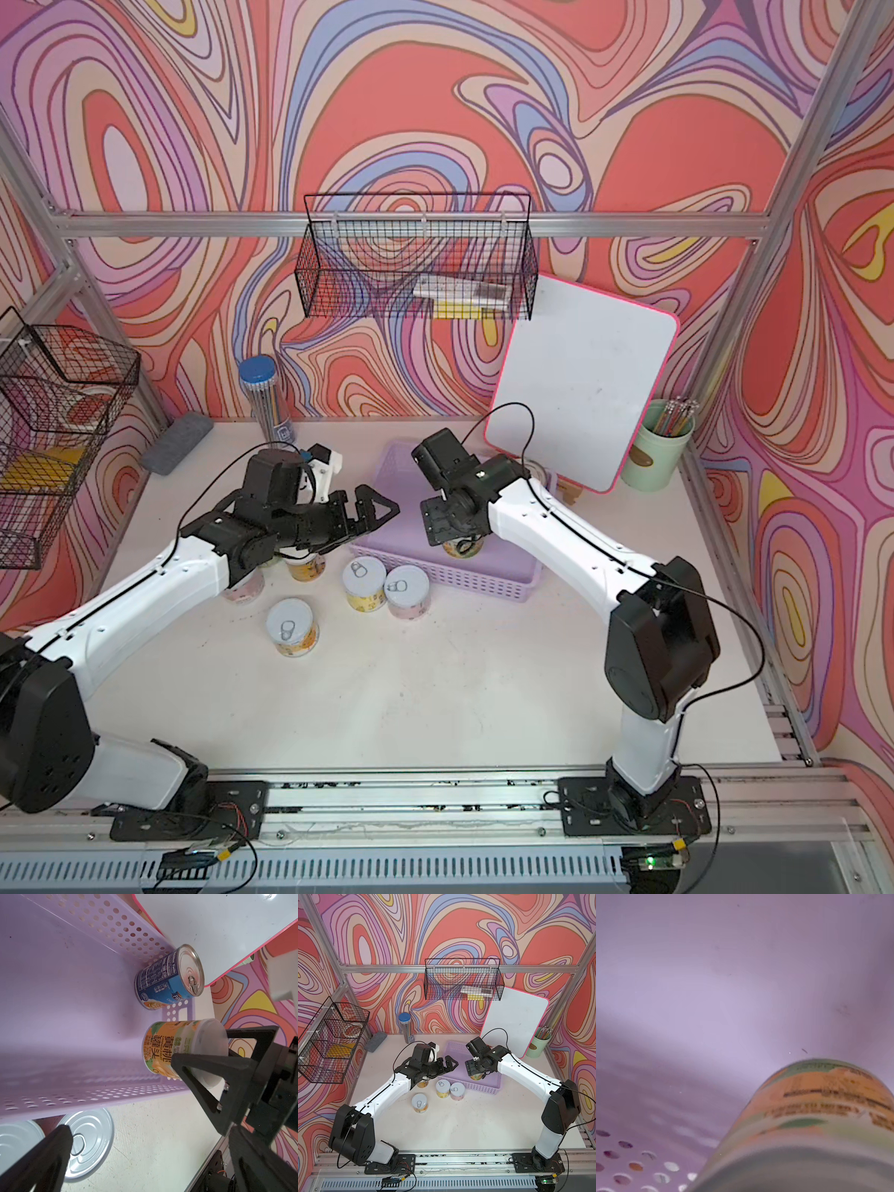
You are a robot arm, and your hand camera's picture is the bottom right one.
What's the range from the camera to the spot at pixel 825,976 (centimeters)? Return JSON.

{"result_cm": 23.4}

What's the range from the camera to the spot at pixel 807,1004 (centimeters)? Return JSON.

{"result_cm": 23.6}

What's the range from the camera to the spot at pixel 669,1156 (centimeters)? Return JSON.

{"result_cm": 24.1}

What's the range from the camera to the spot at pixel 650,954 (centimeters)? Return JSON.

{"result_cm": 25.1}

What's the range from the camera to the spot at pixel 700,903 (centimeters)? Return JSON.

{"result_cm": 24.5}

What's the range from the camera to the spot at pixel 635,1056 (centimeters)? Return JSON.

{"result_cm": 25.4}

